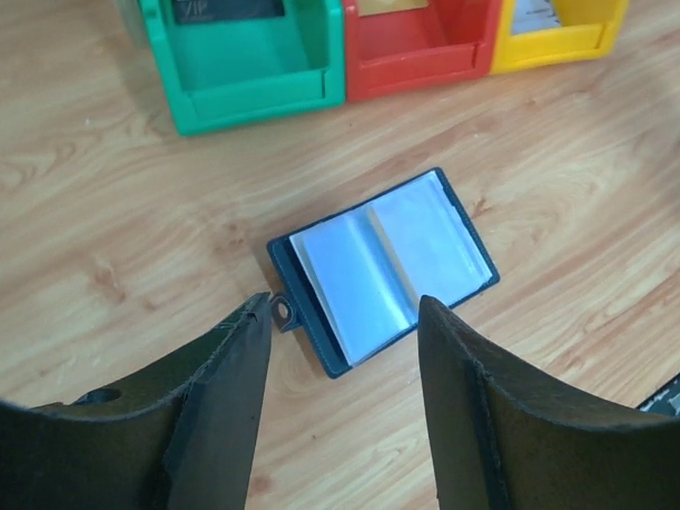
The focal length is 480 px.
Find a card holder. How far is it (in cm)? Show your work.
Location: (396, 251)
Edges: (339, 213), (407, 332)
Size in the image = √((407 − 339)² + (332 − 213)²) = 137 px
Physical size ≈ 9.9 cm
Distance = focal length × physical size ÷ size in the image = 480 × 9.9 ÷ 137 = 34.7 cm
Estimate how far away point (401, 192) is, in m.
0.363
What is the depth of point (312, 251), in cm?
32.4
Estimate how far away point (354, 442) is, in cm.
33.8
